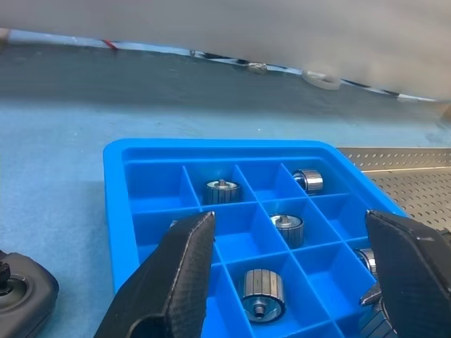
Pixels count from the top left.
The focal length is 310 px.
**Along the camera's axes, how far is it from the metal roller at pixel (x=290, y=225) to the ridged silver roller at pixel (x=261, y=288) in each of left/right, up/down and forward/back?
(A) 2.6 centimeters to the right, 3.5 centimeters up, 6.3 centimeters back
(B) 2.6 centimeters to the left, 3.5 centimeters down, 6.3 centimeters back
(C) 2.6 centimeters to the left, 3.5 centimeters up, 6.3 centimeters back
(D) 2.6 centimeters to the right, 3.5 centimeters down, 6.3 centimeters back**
B

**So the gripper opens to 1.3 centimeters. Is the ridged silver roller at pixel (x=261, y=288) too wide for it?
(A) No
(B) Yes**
B

